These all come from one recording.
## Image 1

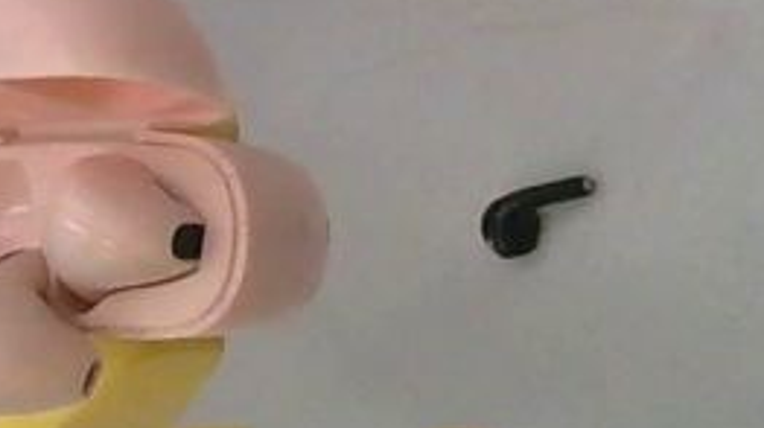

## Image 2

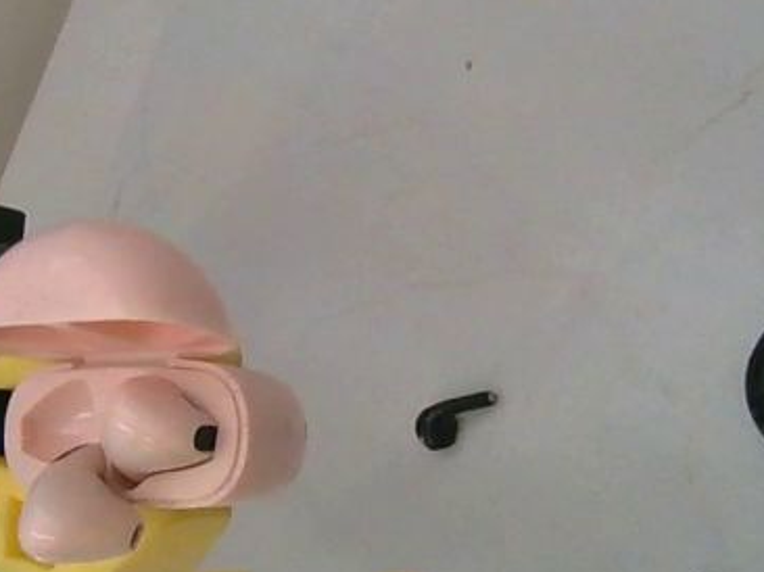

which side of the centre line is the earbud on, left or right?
left

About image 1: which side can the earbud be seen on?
left

